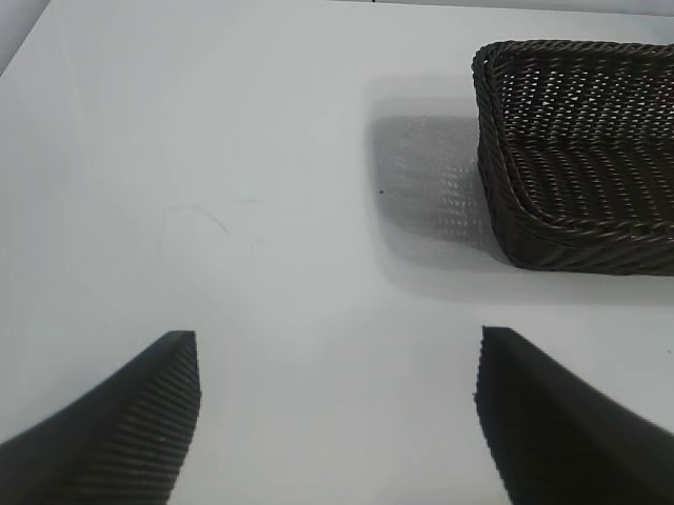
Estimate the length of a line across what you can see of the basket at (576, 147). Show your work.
Real size: about 18.5 cm
Opposite edges: (573, 42), (573, 270)
Size in the image = 270 - 42 = 228 px
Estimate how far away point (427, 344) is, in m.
0.386
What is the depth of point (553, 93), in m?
0.471
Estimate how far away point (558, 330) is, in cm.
39.9
